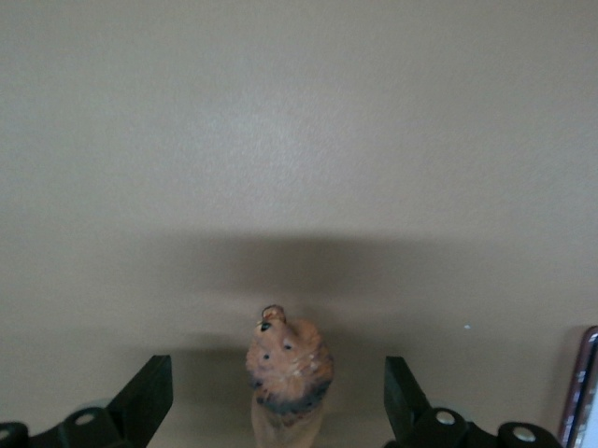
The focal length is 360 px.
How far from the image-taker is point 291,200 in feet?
0.63

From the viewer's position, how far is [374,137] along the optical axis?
0.19 m

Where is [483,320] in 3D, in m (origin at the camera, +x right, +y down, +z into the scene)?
(0.101, 0.051, 0.200)

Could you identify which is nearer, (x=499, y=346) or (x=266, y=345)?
(x=266, y=345)

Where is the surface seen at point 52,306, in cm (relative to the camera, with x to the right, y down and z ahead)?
(-13.3, 4.2, 19.1)

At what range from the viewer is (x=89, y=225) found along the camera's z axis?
0.19 metres

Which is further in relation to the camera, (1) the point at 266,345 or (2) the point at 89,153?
(2) the point at 89,153

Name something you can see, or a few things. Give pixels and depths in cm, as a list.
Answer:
- lion statue (285, 373): 12.8 cm

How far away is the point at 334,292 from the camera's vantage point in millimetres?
196

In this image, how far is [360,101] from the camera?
188 millimetres

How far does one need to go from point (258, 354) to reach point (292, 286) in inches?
2.58

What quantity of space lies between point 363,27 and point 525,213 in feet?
0.43

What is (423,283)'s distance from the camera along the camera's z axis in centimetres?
19.7

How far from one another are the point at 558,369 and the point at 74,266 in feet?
0.90

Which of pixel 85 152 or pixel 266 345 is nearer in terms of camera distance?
pixel 266 345

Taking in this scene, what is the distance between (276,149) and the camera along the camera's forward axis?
0.19 meters

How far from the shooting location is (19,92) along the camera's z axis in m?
0.18

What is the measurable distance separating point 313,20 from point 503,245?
15.7 centimetres
